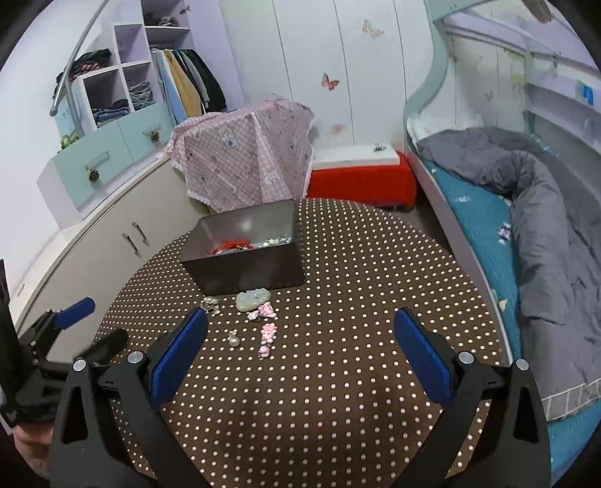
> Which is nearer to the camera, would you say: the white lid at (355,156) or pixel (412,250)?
pixel (412,250)
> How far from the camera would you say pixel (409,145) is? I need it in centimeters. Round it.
133 cm
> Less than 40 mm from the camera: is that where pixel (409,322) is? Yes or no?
no
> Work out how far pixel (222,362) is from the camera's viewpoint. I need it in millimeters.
214 mm
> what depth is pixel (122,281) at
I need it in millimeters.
682 mm
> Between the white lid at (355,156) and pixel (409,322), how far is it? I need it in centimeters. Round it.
143 cm
